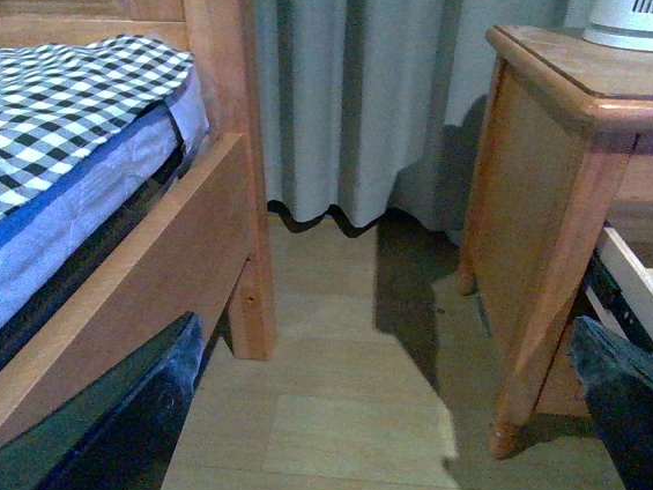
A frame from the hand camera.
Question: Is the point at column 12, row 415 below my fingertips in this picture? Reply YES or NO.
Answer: YES

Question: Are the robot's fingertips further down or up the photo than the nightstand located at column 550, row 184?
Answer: down

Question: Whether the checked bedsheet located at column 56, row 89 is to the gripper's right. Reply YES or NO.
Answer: NO

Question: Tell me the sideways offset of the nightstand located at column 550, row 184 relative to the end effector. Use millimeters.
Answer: 198 millimeters to the right

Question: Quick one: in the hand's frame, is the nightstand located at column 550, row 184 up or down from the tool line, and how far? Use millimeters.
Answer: 114 millimeters down

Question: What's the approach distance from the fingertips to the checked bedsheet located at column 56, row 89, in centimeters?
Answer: approximately 28 centimeters

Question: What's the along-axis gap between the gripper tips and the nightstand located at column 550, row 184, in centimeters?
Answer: approximately 34 centimeters

